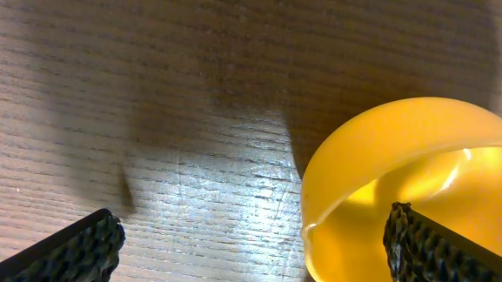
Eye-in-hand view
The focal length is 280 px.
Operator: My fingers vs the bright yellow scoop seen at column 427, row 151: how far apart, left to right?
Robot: right by 1.3 in
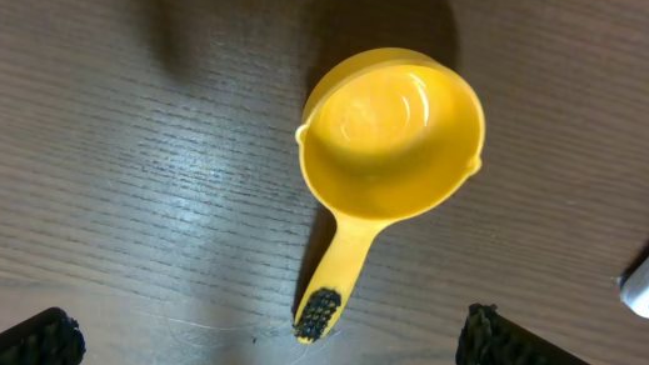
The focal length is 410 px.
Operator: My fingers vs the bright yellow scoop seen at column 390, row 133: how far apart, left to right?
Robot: right by 2.0 in
